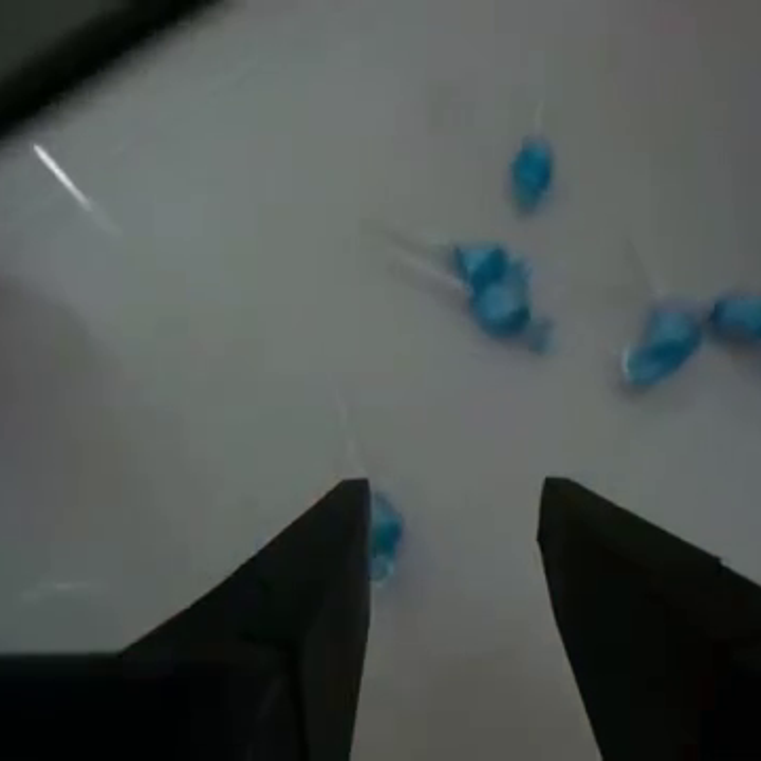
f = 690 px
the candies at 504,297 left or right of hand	right
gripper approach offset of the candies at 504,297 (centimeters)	20
